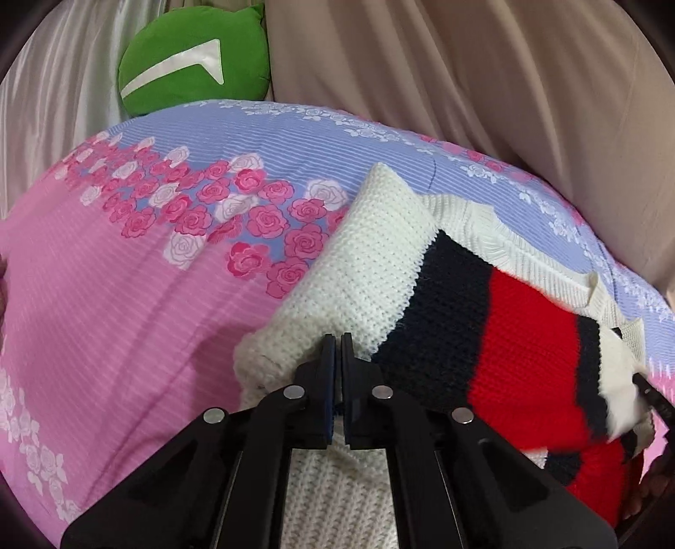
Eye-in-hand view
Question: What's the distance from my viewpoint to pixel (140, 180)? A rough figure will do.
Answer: approximately 220 millimetres

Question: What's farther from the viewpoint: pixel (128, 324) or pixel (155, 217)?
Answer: pixel (155, 217)

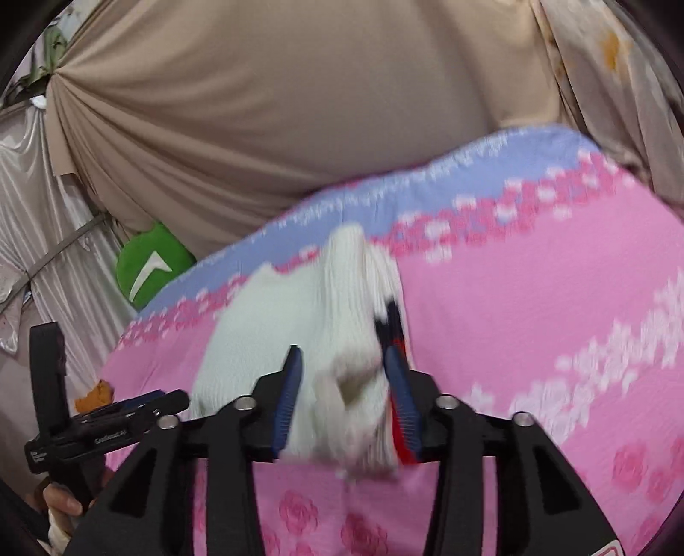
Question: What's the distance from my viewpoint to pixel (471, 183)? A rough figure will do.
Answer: approximately 409 millimetres

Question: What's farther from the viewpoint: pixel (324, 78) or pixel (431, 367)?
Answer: pixel (324, 78)

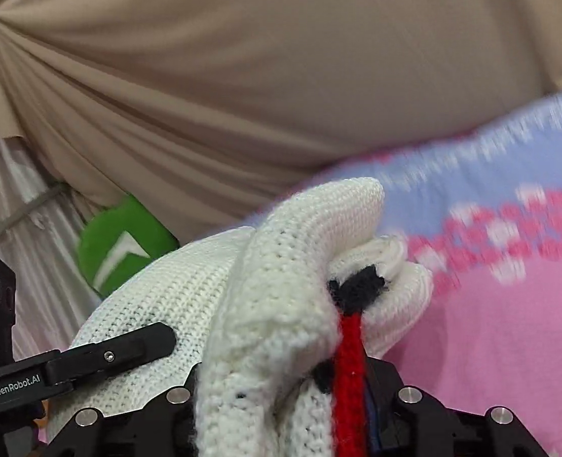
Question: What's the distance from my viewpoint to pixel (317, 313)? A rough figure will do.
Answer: approximately 84 millimetres

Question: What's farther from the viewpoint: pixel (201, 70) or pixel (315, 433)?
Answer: pixel (201, 70)

